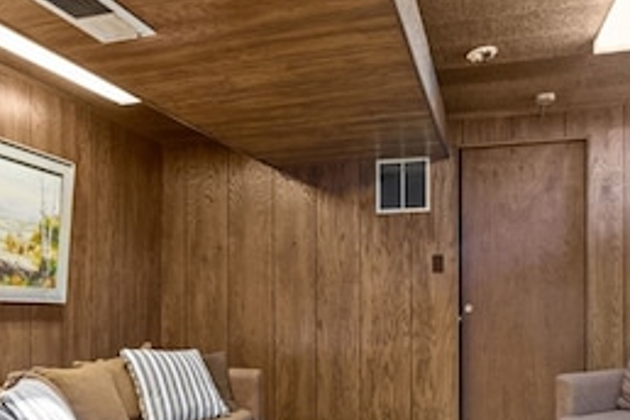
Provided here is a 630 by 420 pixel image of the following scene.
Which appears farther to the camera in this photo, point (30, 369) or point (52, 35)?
point (30, 369)

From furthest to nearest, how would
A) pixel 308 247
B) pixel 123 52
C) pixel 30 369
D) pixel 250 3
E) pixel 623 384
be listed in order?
pixel 308 247
pixel 623 384
pixel 30 369
pixel 123 52
pixel 250 3

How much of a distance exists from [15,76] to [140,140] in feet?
4.65

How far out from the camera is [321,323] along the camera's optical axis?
191 inches

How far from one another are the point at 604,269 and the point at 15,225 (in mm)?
3589

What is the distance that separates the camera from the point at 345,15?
7.67 ft

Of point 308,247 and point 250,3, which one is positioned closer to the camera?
point 250,3

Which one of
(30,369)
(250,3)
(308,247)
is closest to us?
(250,3)

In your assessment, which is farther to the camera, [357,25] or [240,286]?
[240,286]

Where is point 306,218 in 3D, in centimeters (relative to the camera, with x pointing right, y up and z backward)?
(-8, -8, -498)

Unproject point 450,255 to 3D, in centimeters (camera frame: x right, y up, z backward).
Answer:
(91, -33, -473)

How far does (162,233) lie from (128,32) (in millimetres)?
2894

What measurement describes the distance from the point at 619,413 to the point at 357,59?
8.72 feet

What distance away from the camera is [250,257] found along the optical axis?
5.03 m

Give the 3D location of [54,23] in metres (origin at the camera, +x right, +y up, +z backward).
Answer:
(-0.89, 0.62, -2.36)

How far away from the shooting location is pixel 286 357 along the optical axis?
16.0 ft

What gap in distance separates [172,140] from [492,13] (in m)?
2.75

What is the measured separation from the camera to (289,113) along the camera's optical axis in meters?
3.50

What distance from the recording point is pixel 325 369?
4802 mm

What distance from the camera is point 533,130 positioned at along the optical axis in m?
4.80

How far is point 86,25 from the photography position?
2.39 metres

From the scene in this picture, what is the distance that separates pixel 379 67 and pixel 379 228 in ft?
7.07

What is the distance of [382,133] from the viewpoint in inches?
155
